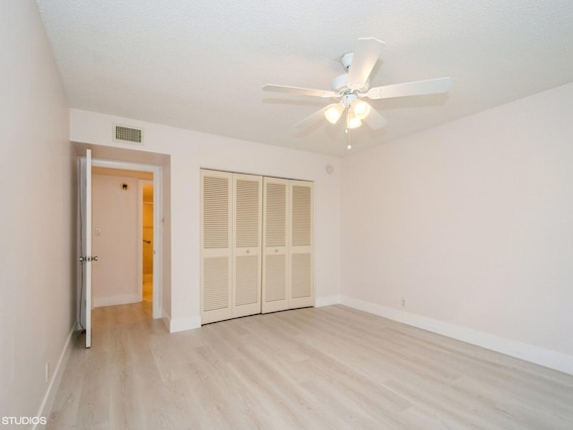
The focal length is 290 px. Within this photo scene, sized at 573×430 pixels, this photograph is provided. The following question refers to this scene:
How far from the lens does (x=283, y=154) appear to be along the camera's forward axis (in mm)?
4617

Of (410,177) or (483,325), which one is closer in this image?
(483,325)

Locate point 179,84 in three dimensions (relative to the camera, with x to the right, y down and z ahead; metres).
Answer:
(-0.97, -1.18, 2.62)

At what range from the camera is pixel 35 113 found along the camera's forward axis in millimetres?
1749

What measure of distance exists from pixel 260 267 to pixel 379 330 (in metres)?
1.86

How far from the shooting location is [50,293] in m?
2.18

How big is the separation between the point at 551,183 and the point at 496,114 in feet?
2.90

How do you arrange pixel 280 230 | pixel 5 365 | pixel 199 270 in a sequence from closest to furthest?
pixel 5 365, pixel 199 270, pixel 280 230

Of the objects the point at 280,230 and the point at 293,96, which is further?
the point at 280,230

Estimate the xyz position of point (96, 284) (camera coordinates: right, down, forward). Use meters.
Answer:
(-3.10, 1.13, 4.72)

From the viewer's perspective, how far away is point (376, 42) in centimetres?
151

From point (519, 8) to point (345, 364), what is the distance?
9.67ft

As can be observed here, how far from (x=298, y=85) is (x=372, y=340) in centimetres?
285

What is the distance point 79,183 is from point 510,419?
4880mm

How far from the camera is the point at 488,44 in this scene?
206 cm

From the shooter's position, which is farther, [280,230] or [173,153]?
[280,230]

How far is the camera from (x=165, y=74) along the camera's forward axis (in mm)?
2453

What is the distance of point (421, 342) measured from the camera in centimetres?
328

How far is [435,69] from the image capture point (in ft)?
7.71

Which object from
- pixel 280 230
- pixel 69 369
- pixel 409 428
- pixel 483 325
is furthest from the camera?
pixel 280 230

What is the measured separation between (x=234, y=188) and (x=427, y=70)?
9.02 feet

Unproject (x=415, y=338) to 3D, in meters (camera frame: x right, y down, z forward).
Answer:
(1.50, 1.45, 3.41)

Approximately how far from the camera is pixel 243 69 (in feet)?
7.78
